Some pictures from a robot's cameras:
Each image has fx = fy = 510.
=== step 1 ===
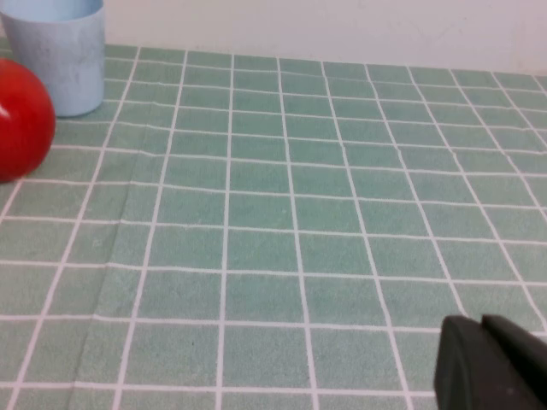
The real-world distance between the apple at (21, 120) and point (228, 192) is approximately 14.2 cm.
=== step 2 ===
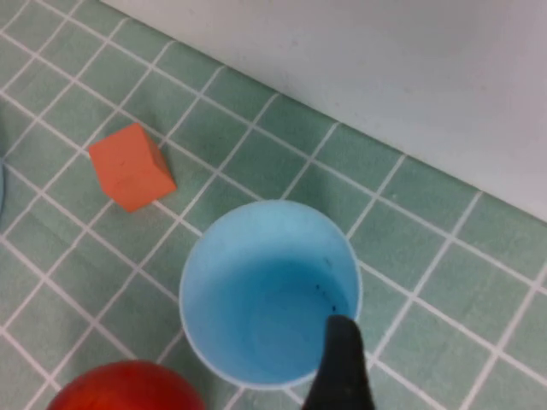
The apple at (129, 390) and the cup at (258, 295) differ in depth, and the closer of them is the apple.
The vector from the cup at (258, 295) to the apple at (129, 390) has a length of 9.3 cm.
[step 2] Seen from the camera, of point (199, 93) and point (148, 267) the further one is point (199, 93).
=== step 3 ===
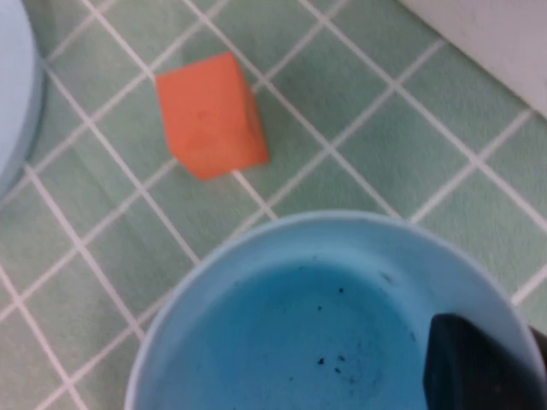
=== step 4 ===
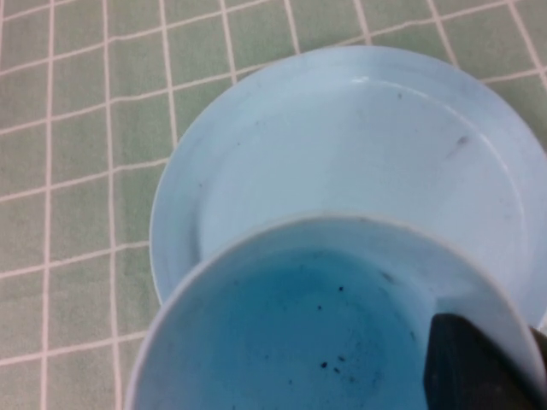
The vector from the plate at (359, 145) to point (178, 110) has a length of 10.9 cm.
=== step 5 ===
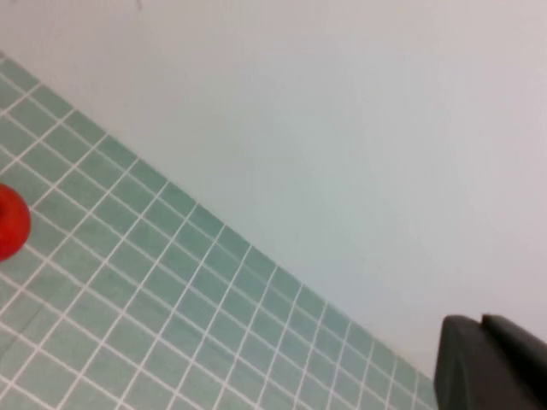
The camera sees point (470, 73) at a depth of 48.1 cm.
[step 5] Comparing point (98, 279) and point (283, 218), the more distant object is point (283, 218).
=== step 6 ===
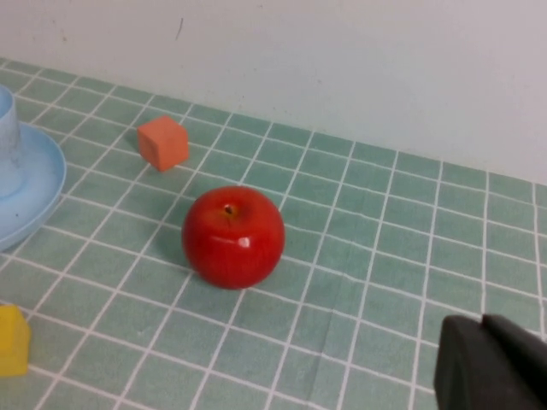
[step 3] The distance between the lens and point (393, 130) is 24.7 cm.
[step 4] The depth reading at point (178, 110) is 30.3 cm.
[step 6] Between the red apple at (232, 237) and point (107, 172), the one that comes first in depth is the red apple at (232, 237).
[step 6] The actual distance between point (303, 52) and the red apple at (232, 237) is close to 25.3 cm.
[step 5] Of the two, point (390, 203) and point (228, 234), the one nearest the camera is point (390, 203).
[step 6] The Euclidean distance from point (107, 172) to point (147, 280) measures 13.7 cm.
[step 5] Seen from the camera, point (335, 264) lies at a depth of 71.7 cm.
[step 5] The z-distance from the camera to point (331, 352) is 73.3 cm.
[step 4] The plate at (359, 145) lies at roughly 26.5 cm from the camera.
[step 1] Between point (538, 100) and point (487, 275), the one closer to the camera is point (487, 275).
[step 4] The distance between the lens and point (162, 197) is 26.8 cm.
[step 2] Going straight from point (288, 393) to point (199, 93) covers 22.7 cm.
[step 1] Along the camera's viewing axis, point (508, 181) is 43.4 cm out.
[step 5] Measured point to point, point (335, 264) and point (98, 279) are 31.7 cm apart.
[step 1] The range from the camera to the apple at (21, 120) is 32.8 cm.
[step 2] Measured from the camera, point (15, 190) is 38.5 cm away.
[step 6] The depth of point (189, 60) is 58.1 cm.
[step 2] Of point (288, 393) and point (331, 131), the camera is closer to point (288, 393).
